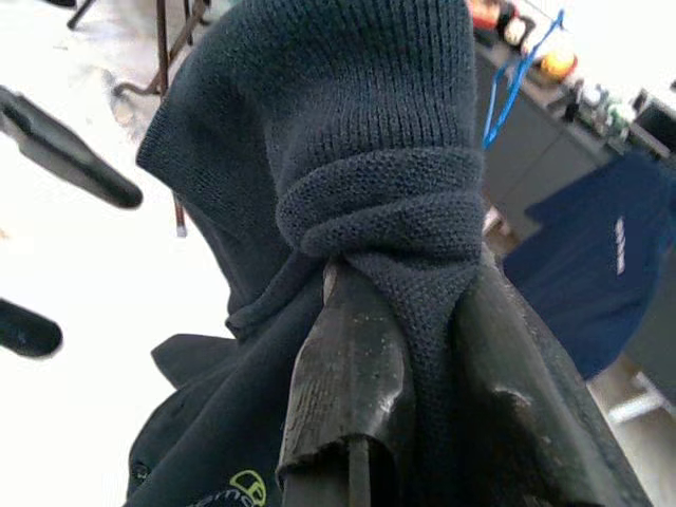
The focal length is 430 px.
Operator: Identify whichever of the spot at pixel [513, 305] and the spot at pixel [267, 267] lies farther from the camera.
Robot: spot at pixel [267, 267]
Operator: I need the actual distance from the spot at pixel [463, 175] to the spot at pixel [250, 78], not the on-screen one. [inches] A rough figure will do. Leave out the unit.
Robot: 2
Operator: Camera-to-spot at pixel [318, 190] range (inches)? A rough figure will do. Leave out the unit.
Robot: 3
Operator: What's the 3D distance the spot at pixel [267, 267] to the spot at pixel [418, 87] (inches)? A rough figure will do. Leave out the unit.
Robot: 3
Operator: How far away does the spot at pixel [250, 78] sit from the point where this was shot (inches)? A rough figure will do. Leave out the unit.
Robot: 3
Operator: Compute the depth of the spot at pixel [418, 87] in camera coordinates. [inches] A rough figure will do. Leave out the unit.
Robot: 3
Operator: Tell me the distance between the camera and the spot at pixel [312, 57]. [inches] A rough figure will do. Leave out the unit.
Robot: 3
